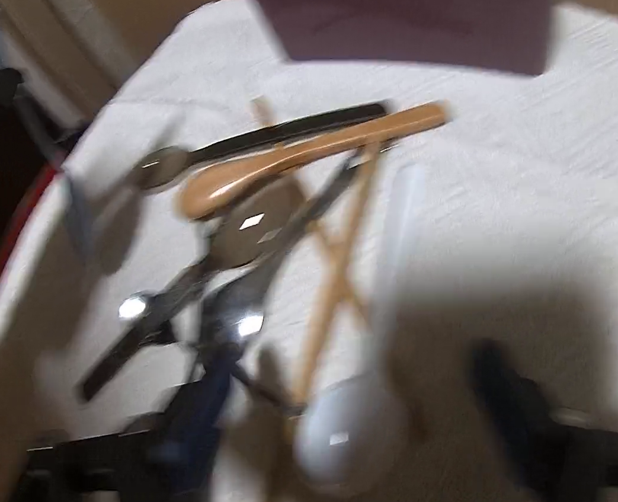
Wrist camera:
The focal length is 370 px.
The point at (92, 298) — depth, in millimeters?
Around 200 millimeters.
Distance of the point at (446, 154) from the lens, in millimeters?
151 millimeters or so.
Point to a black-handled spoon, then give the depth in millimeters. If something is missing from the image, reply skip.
(264, 141), 192 millimeters
